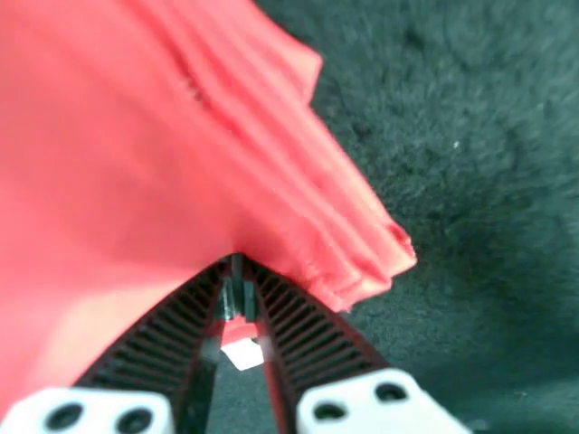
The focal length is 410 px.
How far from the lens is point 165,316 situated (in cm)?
9.5

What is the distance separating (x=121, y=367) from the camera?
78 millimetres
